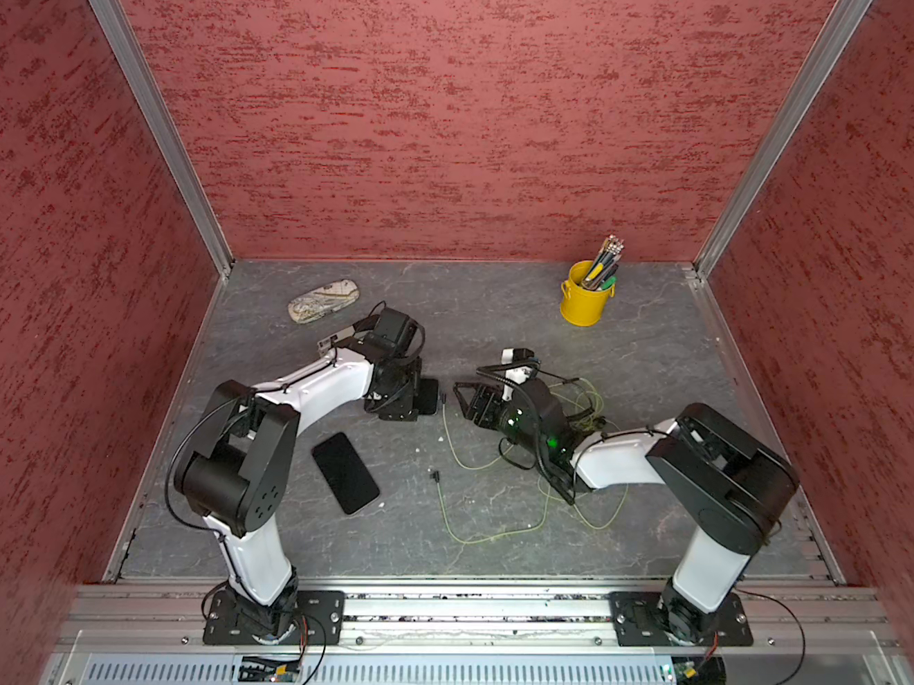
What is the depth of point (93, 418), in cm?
80.0
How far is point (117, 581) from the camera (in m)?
0.810
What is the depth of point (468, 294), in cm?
118.3
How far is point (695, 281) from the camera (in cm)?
125.1
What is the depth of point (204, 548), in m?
0.824
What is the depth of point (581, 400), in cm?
100.3
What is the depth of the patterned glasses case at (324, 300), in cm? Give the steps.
Opposite edges: (290, 315), (359, 285)
Actual size ≈ 16.5 cm
Size in the image = sqrt((359 - 290)^2 + (315 - 285)^2) = 75 px
Focal length ≈ 500 px
Distance = focal length * actual size / size in the image = 500 * 16.5 / 75 = 110.0 cm
